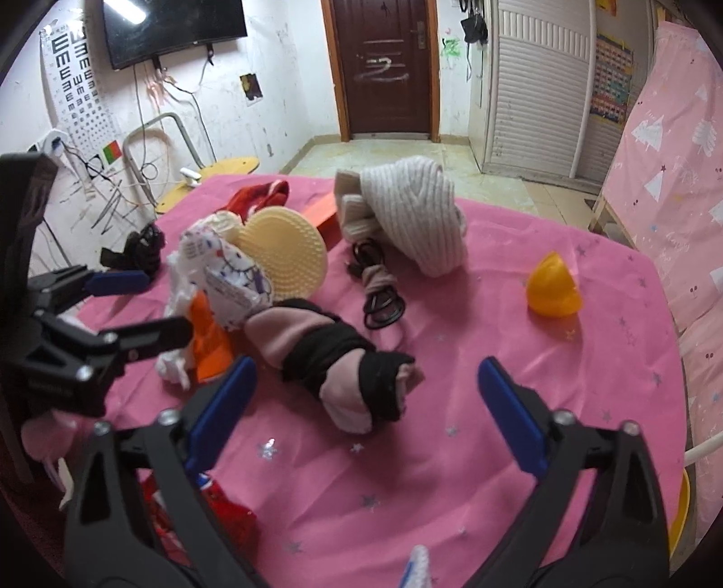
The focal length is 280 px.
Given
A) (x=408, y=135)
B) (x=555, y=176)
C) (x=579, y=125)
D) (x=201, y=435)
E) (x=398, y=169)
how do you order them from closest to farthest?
(x=201, y=435) < (x=398, y=169) < (x=579, y=125) < (x=555, y=176) < (x=408, y=135)

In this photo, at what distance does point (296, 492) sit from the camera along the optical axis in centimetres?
9.8

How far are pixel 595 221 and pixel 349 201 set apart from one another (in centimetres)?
172.7

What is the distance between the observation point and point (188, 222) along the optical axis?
25.8 centimetres

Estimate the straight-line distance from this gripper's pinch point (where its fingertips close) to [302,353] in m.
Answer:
0.03

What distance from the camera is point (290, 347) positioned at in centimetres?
12.2

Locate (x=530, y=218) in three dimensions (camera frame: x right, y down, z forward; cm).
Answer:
(14.5, -6.0, 21.1)

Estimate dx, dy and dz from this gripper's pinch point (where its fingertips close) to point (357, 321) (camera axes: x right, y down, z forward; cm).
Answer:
(-0.6, -1.6, 3.0)

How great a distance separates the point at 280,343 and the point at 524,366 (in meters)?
0.13

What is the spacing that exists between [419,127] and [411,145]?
0.23 metres

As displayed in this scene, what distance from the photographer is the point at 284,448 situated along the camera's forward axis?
11.3cm

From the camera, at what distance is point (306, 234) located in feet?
0.54

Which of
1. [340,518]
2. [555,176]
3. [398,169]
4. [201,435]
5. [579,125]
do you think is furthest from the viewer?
[555,176]

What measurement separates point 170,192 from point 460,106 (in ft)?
7.14

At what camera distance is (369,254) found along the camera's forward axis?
183 mm

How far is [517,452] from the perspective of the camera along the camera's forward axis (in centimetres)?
6.6

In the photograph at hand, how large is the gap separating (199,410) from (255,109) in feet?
6.21

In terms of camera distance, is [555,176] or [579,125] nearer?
[579,125]

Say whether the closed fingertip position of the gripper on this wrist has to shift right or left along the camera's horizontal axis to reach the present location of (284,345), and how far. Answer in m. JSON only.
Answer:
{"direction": "left", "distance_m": 0.039}

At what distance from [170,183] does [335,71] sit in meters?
1.71

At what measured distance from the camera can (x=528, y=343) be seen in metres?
0.14

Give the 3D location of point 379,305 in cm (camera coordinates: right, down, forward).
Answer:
(0.7, 1.1, 15.6)

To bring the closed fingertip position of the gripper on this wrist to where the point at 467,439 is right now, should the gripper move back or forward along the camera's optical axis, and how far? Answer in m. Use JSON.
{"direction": "back", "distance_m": 0.019}

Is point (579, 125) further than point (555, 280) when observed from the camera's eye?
Yes

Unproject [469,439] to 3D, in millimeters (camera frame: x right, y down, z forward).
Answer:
(48, 72, 110)

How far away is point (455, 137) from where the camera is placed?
2091mm
